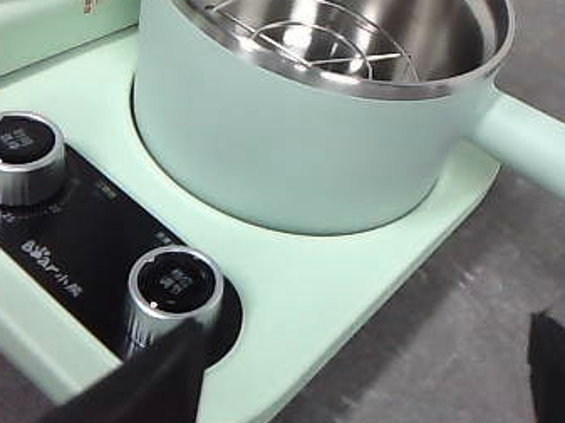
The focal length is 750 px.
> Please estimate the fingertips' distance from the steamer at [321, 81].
15.3 cm in a straight line.
